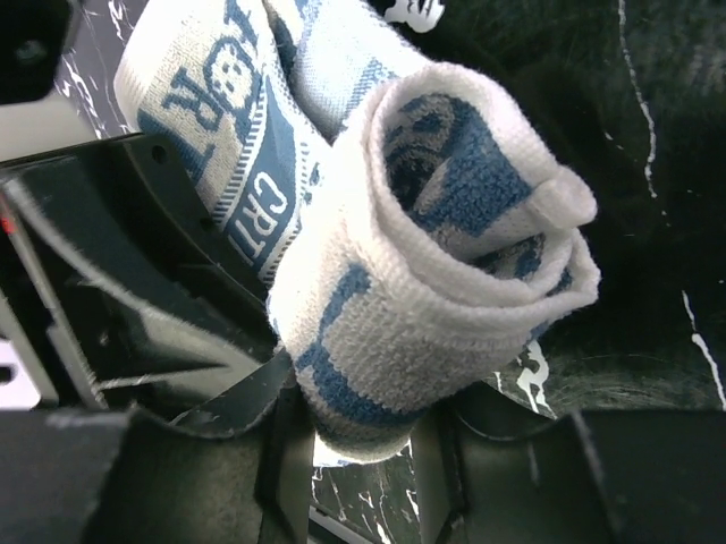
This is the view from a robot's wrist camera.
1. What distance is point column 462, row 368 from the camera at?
7.5 cm
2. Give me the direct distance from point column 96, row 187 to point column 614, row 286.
15.8 cm
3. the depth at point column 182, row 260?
16.7 cm
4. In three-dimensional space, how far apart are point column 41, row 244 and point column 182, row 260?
4.4 cm
